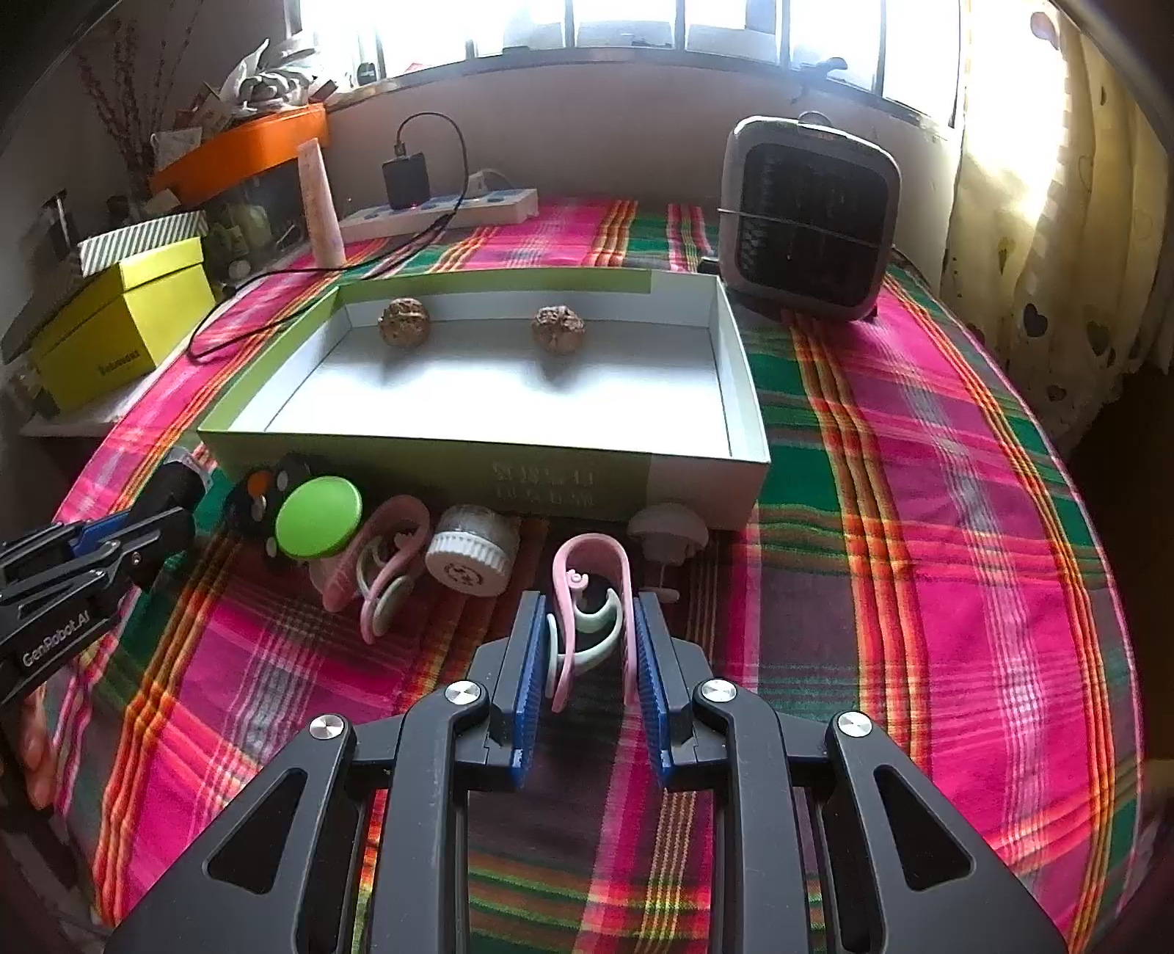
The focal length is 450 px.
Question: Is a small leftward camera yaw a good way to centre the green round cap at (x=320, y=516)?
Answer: yes

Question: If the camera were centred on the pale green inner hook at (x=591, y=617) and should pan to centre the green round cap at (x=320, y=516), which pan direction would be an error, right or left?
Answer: right

